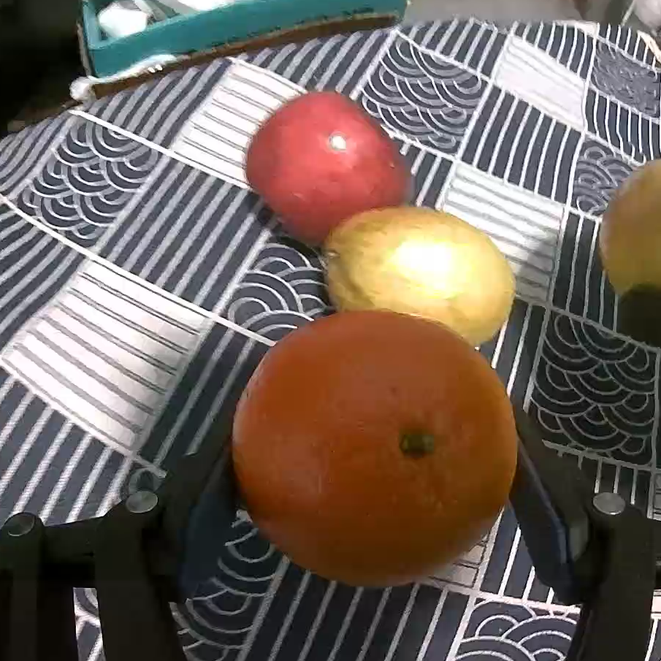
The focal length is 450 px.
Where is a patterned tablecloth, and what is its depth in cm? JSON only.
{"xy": [98, 257], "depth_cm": 19.2}
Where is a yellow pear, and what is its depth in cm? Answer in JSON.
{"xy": [419, 272], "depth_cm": 15.2}
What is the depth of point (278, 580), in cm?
14.5
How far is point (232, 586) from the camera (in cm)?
14.0
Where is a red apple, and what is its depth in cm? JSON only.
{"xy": [328, 162], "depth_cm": 17.8}
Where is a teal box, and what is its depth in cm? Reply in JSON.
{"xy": [244, 16], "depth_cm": 34.9}
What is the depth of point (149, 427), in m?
0.163
